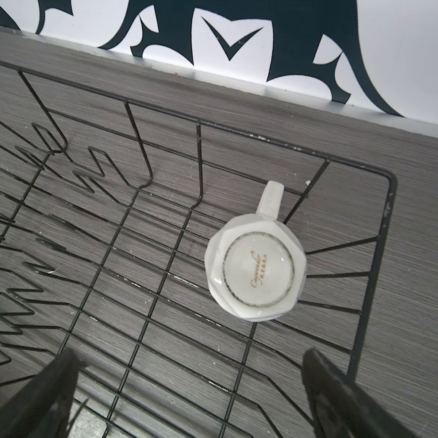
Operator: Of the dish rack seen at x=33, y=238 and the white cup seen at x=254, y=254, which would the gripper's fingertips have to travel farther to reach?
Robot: the dish rack
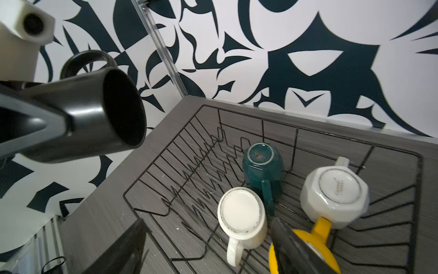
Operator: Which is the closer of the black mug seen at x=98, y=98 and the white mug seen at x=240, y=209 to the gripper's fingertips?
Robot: the black mug
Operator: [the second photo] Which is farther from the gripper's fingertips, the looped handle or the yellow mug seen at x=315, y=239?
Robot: the looped handle
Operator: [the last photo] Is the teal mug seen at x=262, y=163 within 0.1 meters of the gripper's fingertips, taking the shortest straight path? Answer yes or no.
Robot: no
